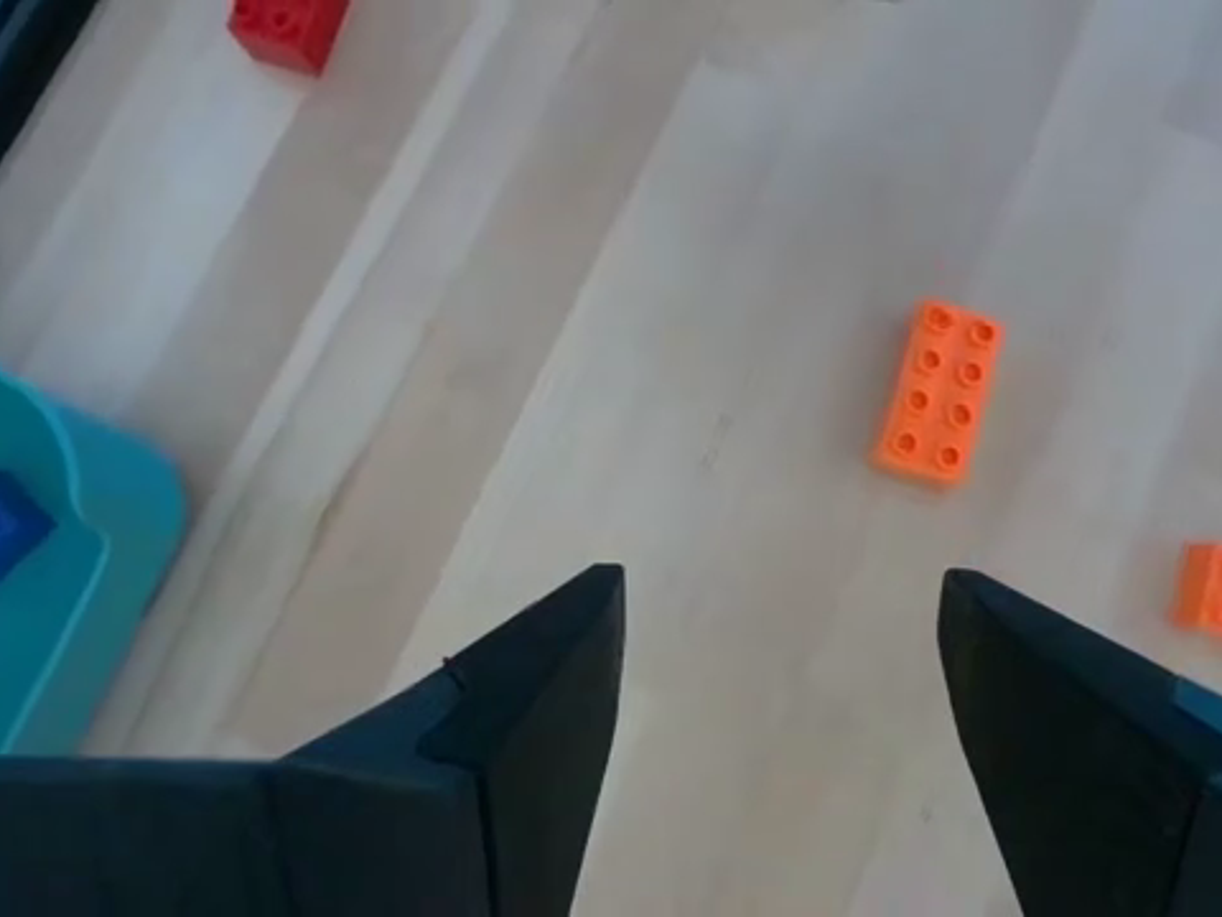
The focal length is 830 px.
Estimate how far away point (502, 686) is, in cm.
7.2
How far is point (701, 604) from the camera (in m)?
0.31
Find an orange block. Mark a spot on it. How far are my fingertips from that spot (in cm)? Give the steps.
Where the fingertips would meet: at (784, 611), depth ≈ 11.0 cm
Orange block: at (945, 373), depth ≈ 30.5 cm
Forward = object depth − fingertip depth = 30.5 − 11.0 = 19.5 cm
Right of the fingertips ≈ 7.8 cm
Down from the fingertips ≈ -5.4 cm
Straight-line distance = √(forward² + right² + down²) = √(19.5² + 7.8² + (-5.4)²) = 21.7 cm
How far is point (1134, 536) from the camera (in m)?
0.32
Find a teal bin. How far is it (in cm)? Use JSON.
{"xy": [6, 650], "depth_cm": 30.8}
